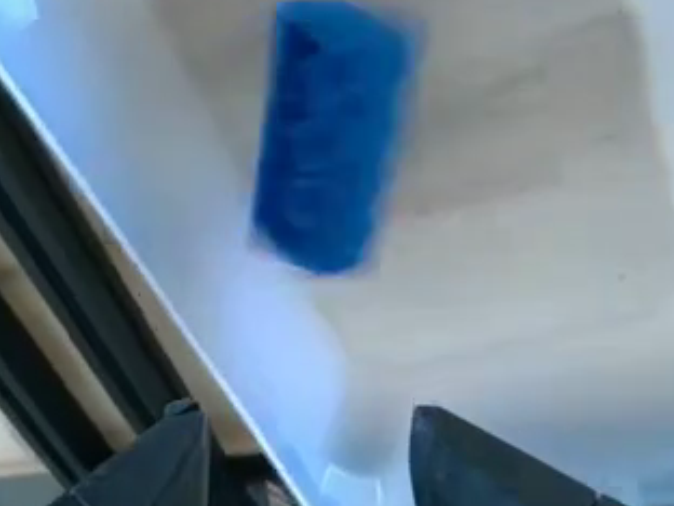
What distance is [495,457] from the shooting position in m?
0.085

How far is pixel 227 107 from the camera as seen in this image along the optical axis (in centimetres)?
20.4

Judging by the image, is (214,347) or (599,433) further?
(599,433)

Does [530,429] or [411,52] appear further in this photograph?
[530,429]

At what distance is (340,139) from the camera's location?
0.188 metres

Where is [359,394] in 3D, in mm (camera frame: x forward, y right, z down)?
(231, 7, 47)

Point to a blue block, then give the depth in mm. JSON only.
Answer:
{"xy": [327, 132], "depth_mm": 187}

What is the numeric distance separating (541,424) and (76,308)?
0.520ft

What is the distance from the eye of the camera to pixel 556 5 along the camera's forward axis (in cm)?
18.1

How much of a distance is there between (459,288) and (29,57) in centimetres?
14.6

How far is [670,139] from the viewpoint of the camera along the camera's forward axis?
19.8 cm

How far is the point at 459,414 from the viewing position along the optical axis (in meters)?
0.232

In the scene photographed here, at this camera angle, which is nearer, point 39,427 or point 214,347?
point 214,347

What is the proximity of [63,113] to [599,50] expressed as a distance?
13.0 cm

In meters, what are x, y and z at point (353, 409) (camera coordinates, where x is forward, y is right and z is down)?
(0.226, 0.005, 0.051)

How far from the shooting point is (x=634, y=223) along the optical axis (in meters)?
0.213

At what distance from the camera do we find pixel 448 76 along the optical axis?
193mm

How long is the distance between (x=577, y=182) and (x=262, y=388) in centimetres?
10.5
